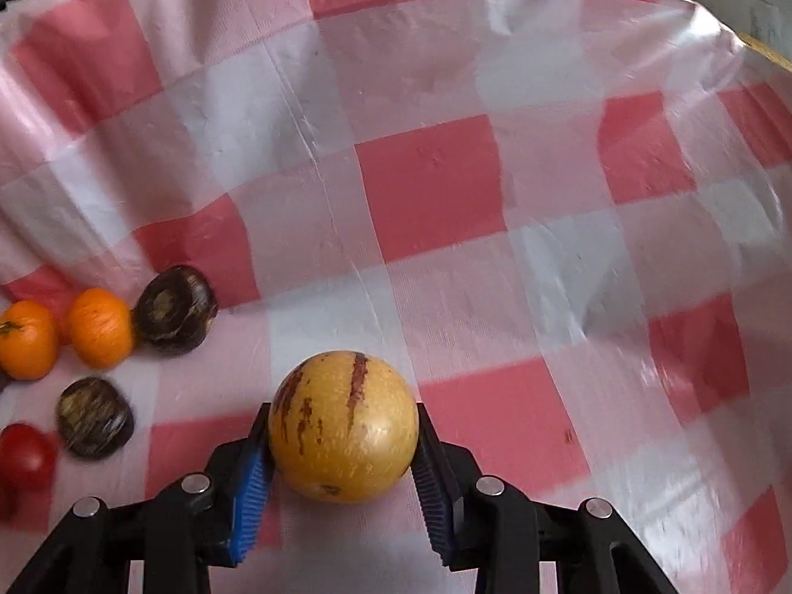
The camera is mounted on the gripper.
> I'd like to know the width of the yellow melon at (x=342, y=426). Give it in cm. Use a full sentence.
Edge to edge, the yellow melon at (x=342, y=426) spans 4.0 centimetres.
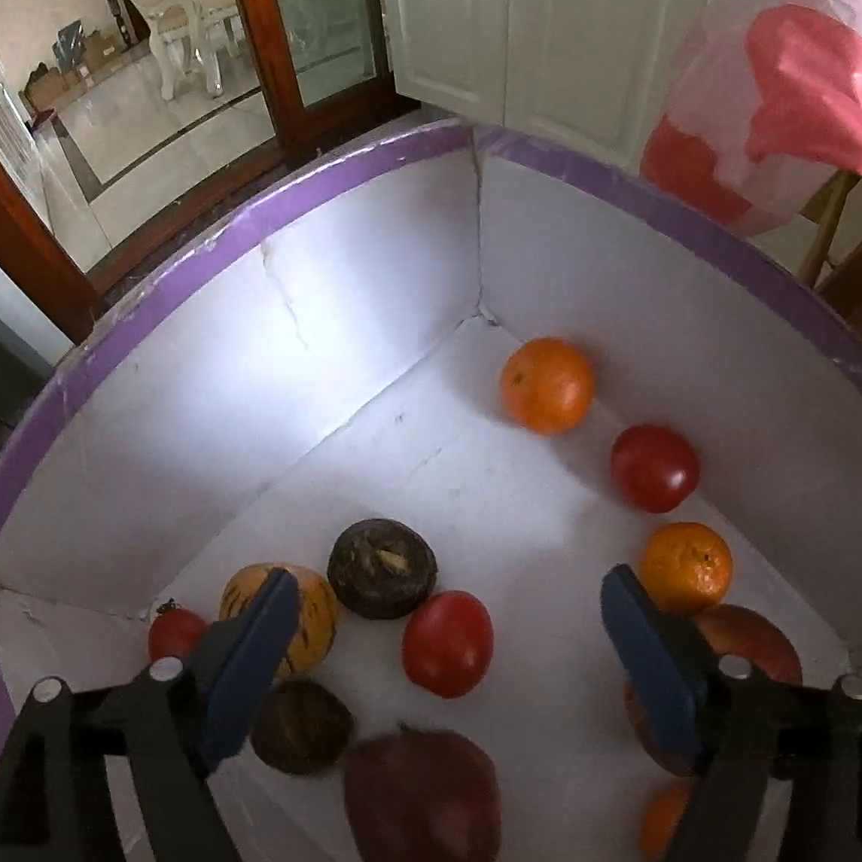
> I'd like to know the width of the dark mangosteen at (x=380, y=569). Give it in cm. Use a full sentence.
Edge to edge, the dark mangosteen at (x=380, y=569) spans 3.9 centimetres.
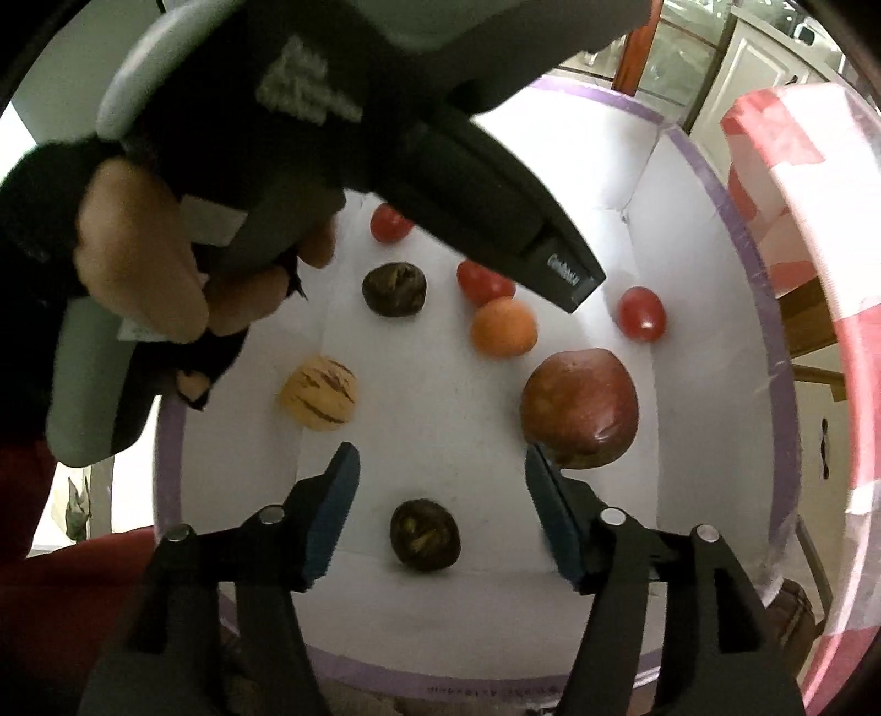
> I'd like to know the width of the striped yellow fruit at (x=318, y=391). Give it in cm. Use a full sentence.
Edge to edge, the striped yellow fruit at (x=318, y=391) spans 4.1 centimetres.
